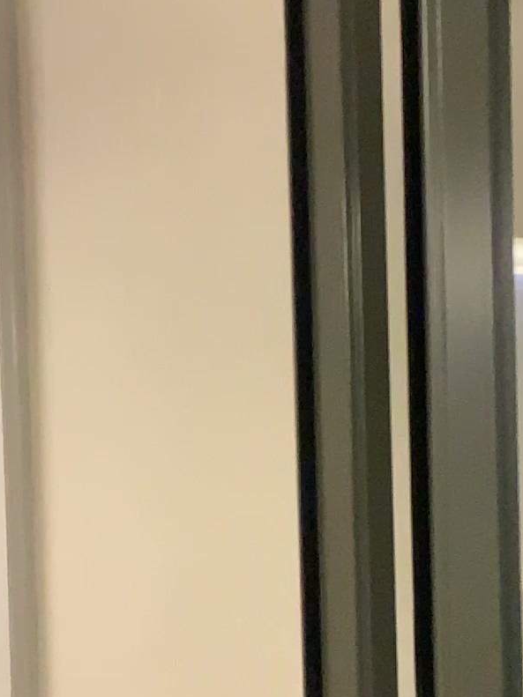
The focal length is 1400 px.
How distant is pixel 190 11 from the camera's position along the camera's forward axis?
2.72 meters

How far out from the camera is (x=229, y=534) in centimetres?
266

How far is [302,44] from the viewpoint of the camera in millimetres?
1220

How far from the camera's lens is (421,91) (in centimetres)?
115

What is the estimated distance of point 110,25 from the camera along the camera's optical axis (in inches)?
113

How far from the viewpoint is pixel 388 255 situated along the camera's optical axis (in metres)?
1.19

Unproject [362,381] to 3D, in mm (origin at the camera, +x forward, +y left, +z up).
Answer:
(1221, -88, -29)

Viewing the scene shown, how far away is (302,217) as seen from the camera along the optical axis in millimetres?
1248

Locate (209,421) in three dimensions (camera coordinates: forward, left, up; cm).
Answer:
(269, 10, -14)

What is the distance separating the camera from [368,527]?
47.8 inches

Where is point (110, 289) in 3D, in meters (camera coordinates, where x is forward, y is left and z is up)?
(2.87, 0.30, 0.12)

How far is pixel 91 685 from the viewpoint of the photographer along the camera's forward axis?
2911 millimetres
